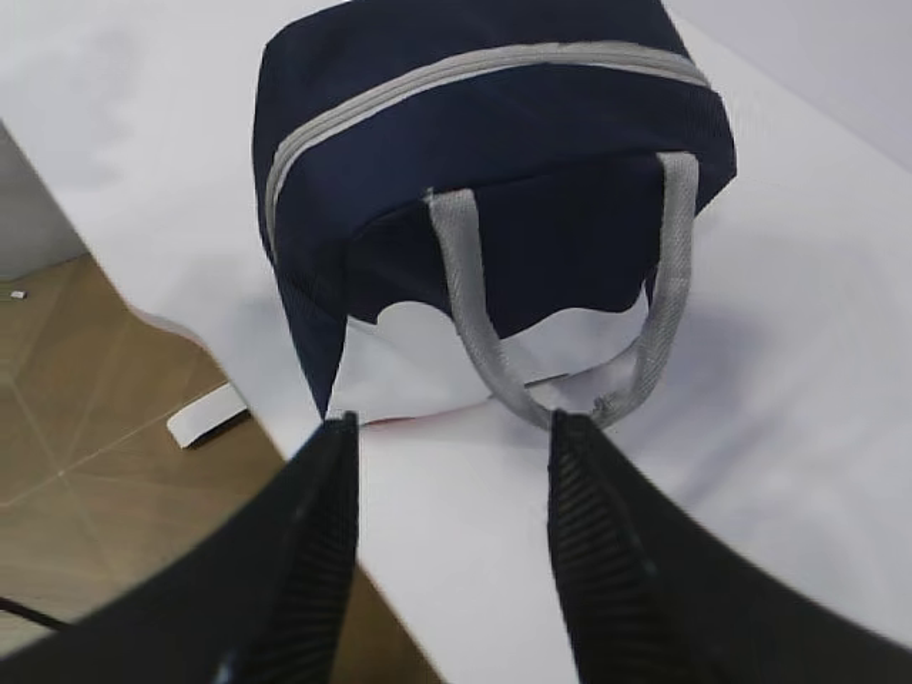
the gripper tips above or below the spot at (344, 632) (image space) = Above
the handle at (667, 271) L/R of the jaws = Right
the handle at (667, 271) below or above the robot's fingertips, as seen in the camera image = Above
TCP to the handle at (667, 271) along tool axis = 19 centimeters
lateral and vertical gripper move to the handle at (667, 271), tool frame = Right by 10 centimeters, down by 4 centimeters
